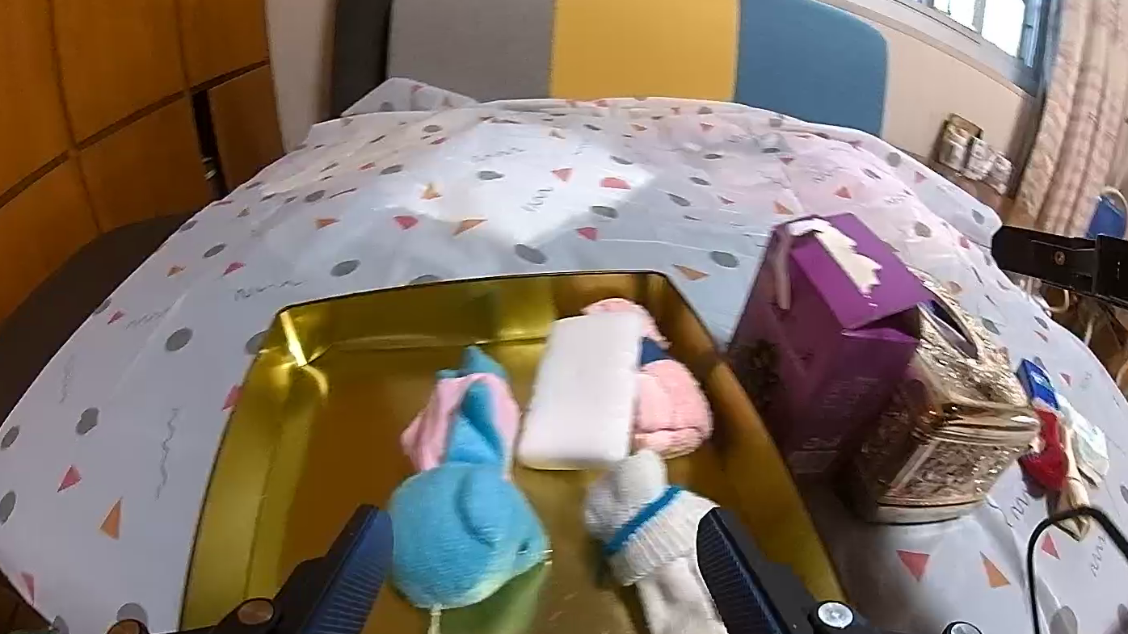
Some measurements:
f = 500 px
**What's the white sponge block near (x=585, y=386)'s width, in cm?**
The white sponge block near (x=585, y=386): about 5.9 cm.

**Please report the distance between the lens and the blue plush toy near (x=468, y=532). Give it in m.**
It's roughly 0.178 m from the lens.

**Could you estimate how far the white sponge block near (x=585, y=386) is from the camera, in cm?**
27.7 cm or so.

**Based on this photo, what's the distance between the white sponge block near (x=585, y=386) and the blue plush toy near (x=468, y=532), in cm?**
Roughly 12.4 cm in a straight line.

